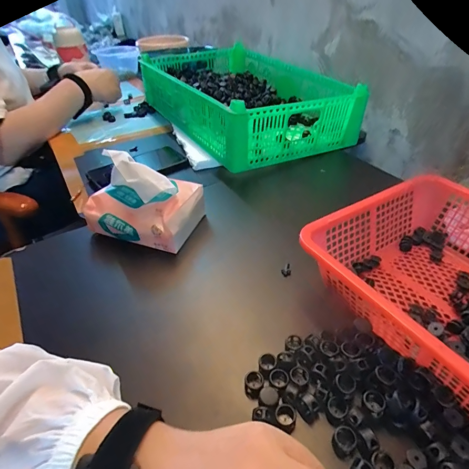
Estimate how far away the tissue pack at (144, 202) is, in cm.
43.9
